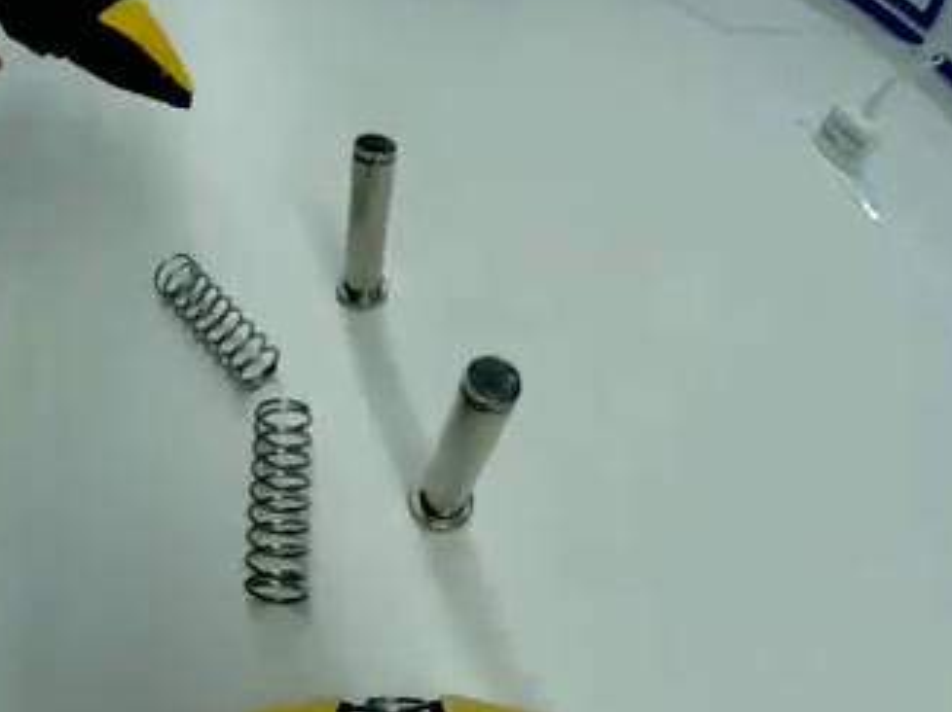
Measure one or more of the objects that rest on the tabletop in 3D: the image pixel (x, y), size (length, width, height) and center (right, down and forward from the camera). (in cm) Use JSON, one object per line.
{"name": "metal cylindrical pin", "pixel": [489, 389], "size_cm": [1.2, 1.2, 5.8], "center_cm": [-0.4, 2.3, 13.5]}
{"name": "metal cylindrical pin", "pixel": [363, 284], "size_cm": [1.4, 0.9, 5.7], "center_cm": [-3.0, -3.6, 17.3]}

